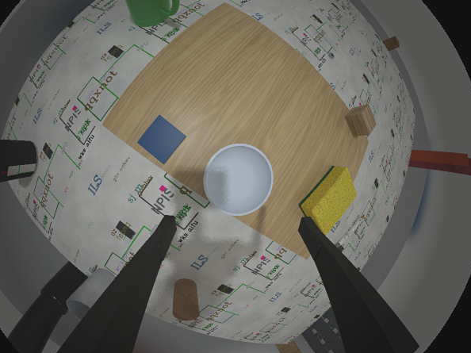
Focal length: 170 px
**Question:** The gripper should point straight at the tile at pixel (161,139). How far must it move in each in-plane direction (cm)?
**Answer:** Left 9.5 cm; up 5.6 cm

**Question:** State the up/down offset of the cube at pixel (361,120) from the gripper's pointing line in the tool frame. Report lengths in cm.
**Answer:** Up 10.3 cm

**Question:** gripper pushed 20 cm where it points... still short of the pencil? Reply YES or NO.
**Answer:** NO

